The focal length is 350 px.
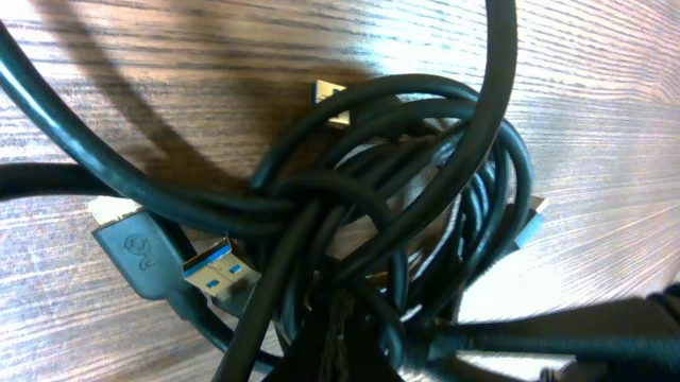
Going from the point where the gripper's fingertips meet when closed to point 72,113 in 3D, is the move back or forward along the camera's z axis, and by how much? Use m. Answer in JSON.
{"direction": "back", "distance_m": 0.028}

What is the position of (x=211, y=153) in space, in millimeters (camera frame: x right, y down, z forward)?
(-35, -11, 94)

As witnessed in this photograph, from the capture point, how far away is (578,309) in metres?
0.106

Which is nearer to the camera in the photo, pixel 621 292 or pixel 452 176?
pixel 452 176

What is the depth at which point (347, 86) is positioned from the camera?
0.357 feet

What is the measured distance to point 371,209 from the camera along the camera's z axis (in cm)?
9.1

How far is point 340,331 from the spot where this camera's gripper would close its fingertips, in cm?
2.1

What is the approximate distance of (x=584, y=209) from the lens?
0.262 meters

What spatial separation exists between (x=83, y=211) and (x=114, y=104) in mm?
27

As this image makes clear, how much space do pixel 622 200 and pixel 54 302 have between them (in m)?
0.388

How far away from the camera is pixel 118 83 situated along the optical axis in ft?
0.251

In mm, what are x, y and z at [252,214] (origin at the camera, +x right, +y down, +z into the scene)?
(-23, 6, 90)

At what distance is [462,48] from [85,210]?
13.1 centimetres

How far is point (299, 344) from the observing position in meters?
0.066

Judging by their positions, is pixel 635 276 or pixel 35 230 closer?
pixel 35 230

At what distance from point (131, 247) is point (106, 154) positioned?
0.027 m

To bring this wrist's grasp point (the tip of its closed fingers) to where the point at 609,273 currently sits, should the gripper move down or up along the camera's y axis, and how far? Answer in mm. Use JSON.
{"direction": "down", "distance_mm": 56}

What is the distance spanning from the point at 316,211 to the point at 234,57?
4.5cm

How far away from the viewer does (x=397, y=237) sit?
8.9 cm

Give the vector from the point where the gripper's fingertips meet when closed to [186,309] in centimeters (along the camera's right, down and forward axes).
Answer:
(-4.4, 0.1, 0.5)

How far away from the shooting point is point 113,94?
77mm

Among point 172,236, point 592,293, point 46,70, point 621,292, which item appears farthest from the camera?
point 621,292

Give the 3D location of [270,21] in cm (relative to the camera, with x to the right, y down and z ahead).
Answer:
(-1.8, -4.4, 8.9)

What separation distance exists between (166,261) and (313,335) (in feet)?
0.153

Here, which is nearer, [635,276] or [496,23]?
[496,23]

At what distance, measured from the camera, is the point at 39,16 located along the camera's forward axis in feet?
0.217

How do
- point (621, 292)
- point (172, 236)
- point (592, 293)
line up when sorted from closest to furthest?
point (172, 236)
point (592, 293)
point (621, 292)
